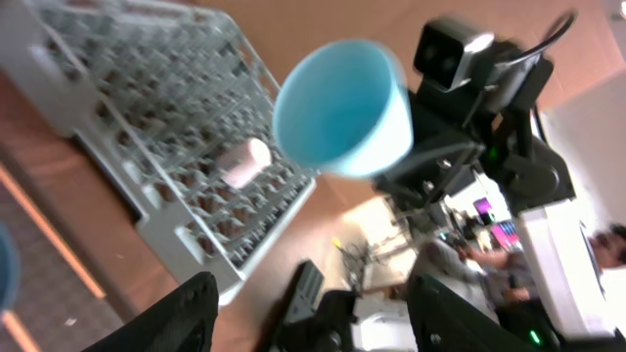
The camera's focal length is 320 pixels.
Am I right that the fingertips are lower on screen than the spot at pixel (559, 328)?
No.

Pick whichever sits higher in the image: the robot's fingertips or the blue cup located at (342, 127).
The blue cup located at (342, 127).

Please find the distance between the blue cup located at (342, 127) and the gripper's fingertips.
Approx. 14.3 centimeters.

